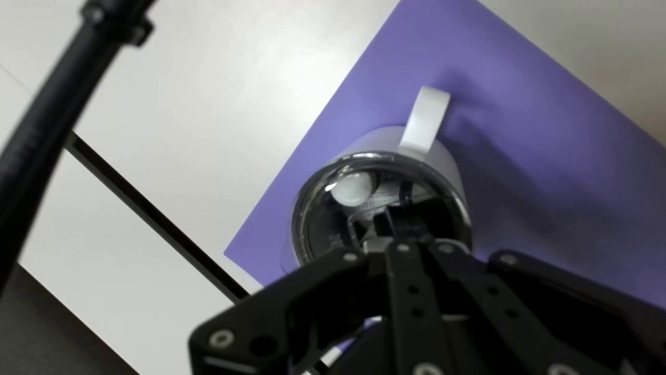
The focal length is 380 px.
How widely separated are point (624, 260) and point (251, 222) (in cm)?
26.2

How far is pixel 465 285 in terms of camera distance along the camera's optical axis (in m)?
0.100

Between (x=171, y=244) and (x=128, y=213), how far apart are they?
0.046 meters

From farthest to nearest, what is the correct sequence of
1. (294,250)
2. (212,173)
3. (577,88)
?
(212,173), (577,88), (294,250)

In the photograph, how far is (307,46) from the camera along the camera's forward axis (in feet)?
0.851

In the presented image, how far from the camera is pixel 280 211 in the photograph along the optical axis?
300 mm

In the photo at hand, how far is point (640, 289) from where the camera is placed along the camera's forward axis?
0.247 metres

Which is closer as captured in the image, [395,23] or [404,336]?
[404,336]

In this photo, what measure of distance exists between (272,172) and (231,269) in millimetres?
100

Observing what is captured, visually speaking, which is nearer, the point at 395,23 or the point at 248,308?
the point at 248,308

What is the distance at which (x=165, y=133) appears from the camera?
308mm

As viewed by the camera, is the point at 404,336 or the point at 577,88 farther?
the point at 577,88

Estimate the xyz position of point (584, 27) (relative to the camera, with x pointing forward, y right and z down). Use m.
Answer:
(0.216, 0.141, -0.091)

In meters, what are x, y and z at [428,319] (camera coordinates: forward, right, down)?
(0.087, 0.021, 0.030)

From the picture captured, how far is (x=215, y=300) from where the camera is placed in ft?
1.138

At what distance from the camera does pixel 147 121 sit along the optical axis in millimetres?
309

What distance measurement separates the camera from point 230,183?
306mm

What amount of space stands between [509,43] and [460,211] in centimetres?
12.4

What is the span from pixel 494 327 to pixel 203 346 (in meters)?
0.064

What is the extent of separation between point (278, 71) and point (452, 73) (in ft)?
0.387

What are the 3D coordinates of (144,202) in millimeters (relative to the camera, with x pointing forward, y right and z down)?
(342, -171, 12)

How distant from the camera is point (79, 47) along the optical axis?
0.078 meters

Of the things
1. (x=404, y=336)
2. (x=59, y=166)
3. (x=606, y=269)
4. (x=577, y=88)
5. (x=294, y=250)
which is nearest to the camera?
(x=404, y=336)
